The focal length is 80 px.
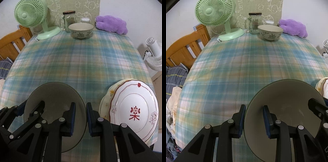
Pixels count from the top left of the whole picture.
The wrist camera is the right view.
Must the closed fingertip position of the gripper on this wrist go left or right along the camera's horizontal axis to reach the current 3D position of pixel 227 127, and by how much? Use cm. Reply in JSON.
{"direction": "left", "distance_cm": 3.2}

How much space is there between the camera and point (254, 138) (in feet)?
0.270

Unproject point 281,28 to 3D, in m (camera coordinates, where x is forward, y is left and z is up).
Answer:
(0.288, -0.164, 0.267)

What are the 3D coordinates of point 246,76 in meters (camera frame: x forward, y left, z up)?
(0.225, 0.000, 0.013)

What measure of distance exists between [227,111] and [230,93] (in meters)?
0.048

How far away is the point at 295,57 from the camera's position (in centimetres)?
25.8

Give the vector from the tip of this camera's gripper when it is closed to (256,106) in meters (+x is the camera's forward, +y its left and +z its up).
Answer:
(-0.024, -0.002, 0.010)

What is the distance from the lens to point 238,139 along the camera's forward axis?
0.441 ft

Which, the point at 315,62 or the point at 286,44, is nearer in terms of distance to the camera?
the point at 315,62

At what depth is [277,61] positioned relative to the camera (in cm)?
24.7

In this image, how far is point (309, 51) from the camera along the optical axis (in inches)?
11.24

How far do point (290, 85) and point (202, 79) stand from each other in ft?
0.869

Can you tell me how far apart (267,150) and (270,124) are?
5.7 cm

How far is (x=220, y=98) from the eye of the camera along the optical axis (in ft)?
0.638

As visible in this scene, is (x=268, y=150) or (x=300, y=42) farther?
(x=300, y=42)

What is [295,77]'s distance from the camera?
205 millimetres

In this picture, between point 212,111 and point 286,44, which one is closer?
point 212,111

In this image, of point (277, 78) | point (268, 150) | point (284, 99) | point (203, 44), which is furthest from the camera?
point (203, 44)

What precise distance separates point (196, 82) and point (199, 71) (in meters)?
0.052

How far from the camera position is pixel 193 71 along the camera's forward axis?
27.6cm

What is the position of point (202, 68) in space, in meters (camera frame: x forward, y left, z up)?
(0.275, 0.185, 0.054)

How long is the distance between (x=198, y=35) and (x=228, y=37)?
0.325 m

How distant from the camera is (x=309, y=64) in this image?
23.2 cm

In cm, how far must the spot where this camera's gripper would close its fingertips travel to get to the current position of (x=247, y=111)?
3.6

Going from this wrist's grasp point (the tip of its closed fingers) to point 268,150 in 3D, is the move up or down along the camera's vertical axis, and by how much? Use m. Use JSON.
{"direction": "down", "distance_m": 0.058}

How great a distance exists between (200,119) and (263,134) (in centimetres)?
17.4

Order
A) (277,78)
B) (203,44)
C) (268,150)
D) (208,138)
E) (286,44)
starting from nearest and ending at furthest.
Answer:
(208,138), (268,150), (277,78), (286,44), (203,44)
